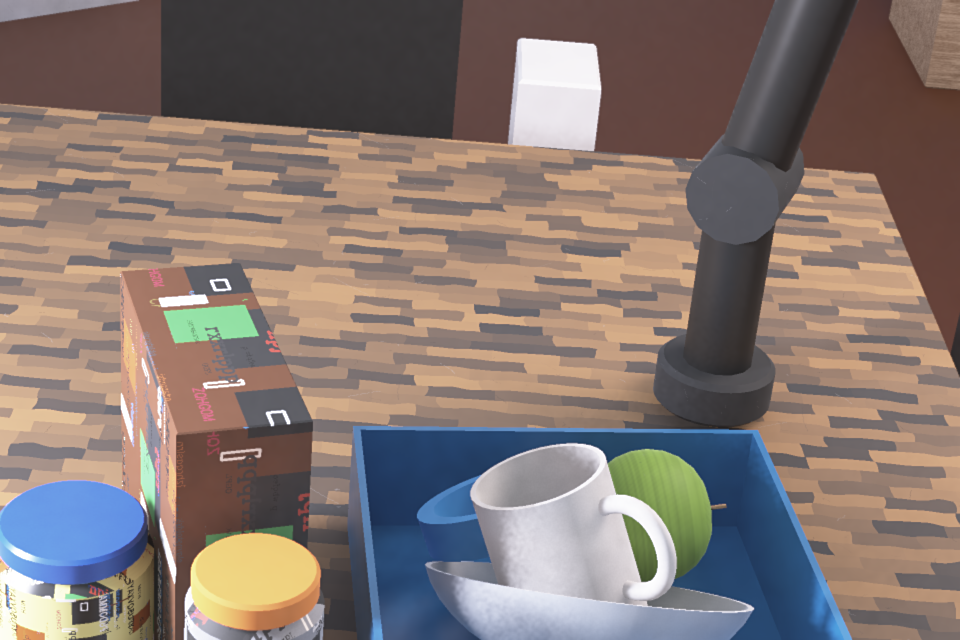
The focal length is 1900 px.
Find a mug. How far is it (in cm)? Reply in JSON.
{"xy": [567, 527], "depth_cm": 101.0}
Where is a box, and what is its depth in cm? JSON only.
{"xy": [207, 422], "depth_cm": 93.1}
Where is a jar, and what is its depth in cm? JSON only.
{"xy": [76, 565], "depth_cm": 95.2}
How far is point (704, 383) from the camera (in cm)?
135.1
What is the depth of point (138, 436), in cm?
104.8
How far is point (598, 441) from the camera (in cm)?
120.6
